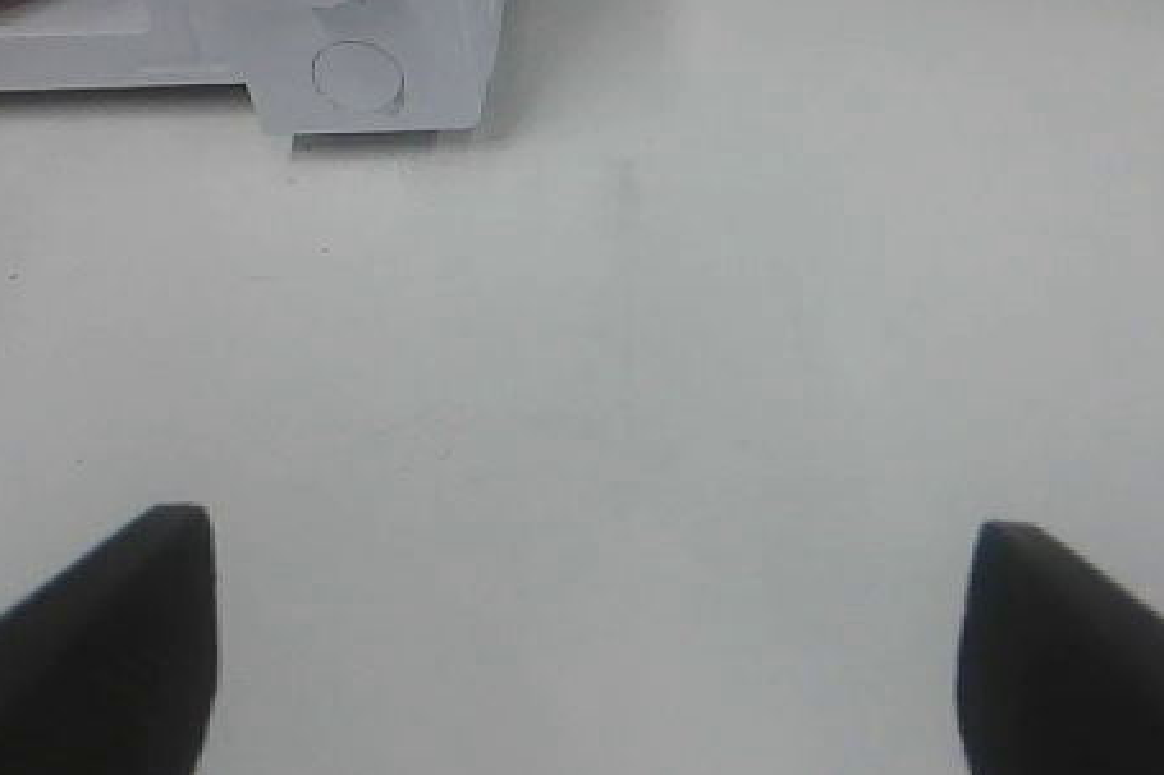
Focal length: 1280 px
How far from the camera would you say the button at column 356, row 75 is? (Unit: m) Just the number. 0.50
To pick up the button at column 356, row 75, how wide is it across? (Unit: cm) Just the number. 3
